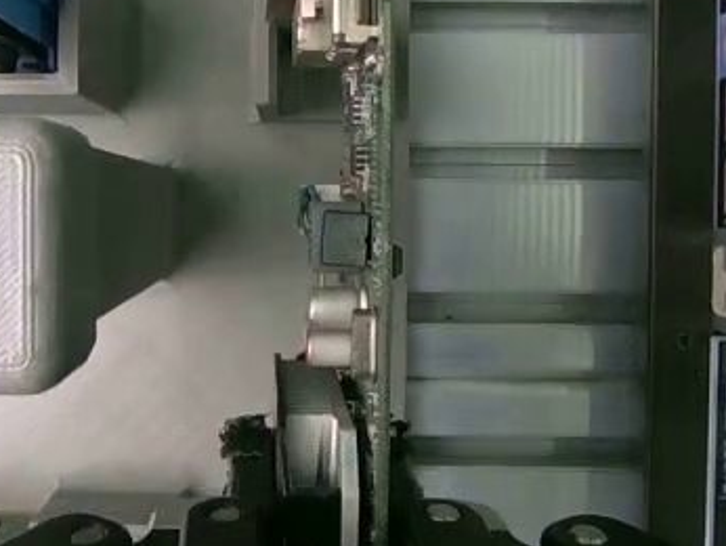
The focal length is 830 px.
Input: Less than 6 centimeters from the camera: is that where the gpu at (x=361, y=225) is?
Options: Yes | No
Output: No
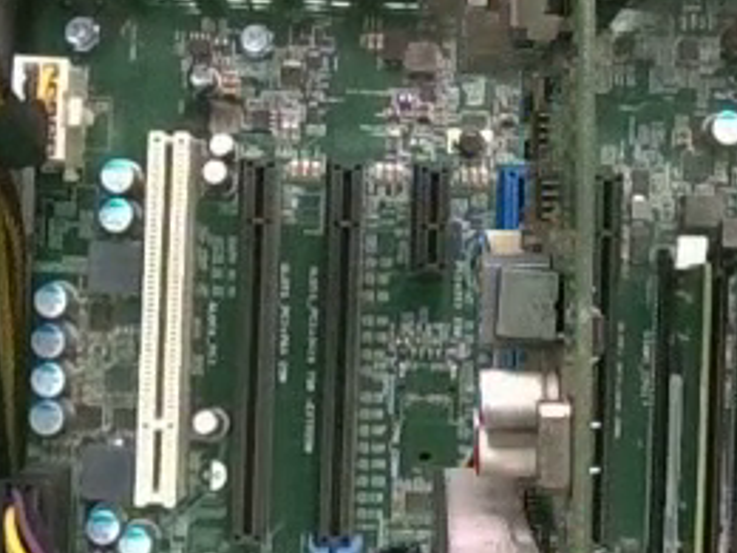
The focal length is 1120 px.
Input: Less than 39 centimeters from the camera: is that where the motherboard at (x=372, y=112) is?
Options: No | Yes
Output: Yes
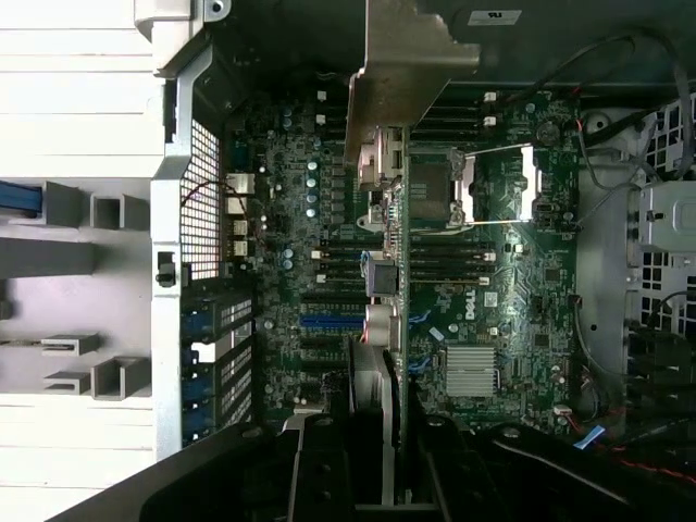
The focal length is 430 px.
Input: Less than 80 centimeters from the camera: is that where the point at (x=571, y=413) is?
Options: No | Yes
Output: Yes
